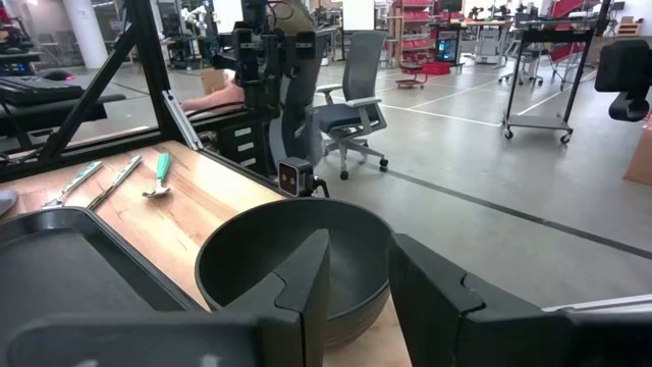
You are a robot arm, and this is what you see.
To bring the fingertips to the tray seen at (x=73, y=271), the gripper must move 11 inches left, 6 inches down and 7 inches forward.
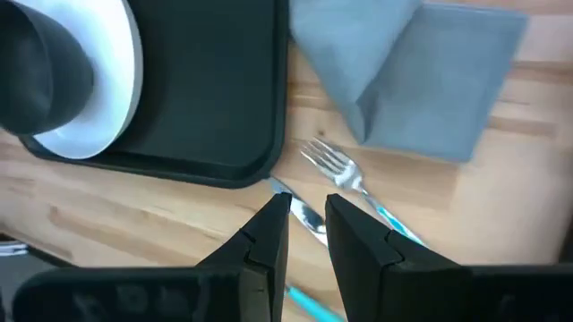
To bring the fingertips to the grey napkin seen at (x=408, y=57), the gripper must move 4 inches right, 2 inches up and 6 inches forward.
